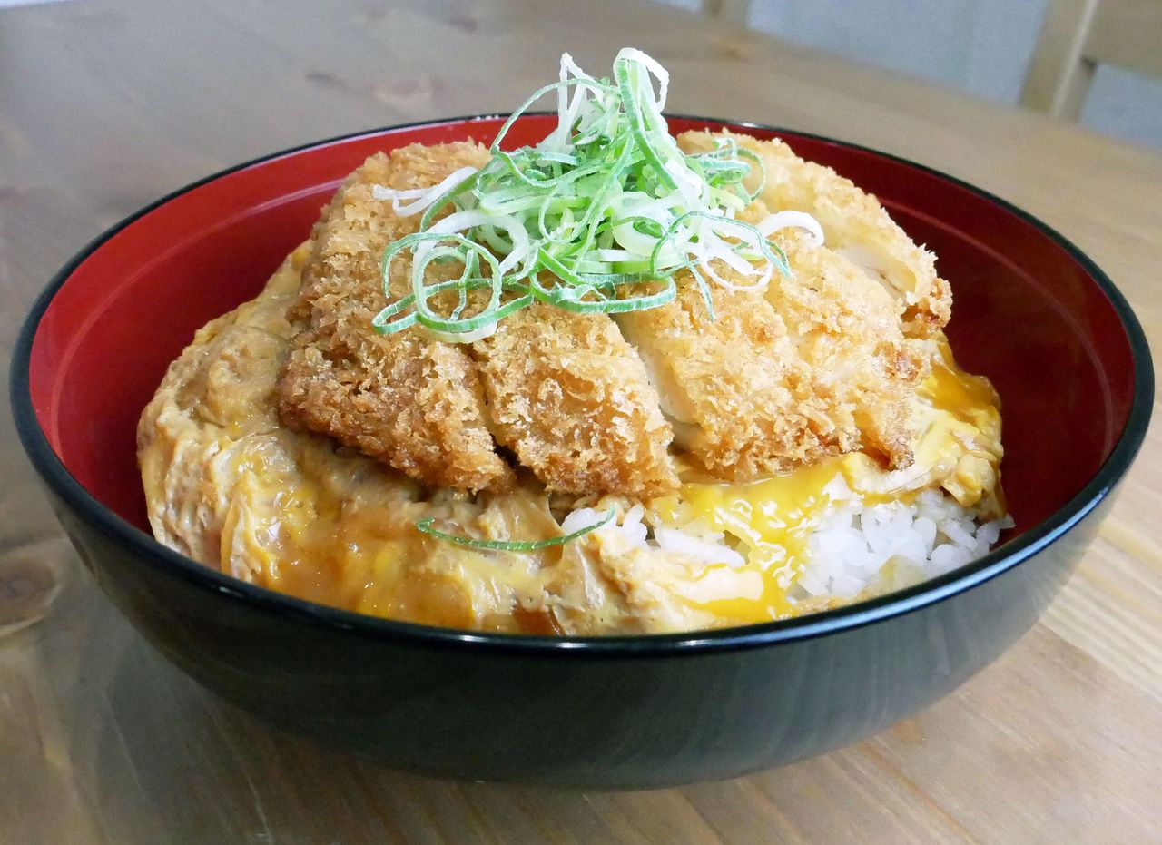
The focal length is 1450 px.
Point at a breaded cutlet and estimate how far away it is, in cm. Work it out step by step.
Pixel: (614, 367)
Opposite edges: (289, 357), (920, 352)
Size in the image = sqrt((920 - 289)^2 + (357 - 352)^2) = 631 px
Real size: about 10.6 cm
Depth = focal length * real size / size in the image = 1450 * 10.6 / 631 = 24.4 cm
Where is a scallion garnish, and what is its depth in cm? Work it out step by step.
Pixel: (585, 215)
Opposite edges: (382, 268), (755, 162)
Size in the image = sqrt((755 - 382)^2 + (268 - 162)^2) = 388 px
Real size: about 6.8 cm
Depth = focal length * real size / size in the image = 1450 * 6.8 / 388 = 25.4 cm
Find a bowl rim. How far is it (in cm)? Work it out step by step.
Pixel: (619, 641)
Opposite edges: (34, 462), (1116, 477)
Size in the image = sqrt((1116 - 34)^2 + (477 - 462)^2) = 1082 px
Real size: about 15.1 cm
Depth = focal length * real size / size in the image = 1450 * 15.1 / 1082 = 20.2 cm
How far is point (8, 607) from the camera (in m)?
0.27
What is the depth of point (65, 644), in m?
0.27
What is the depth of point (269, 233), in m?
0.32
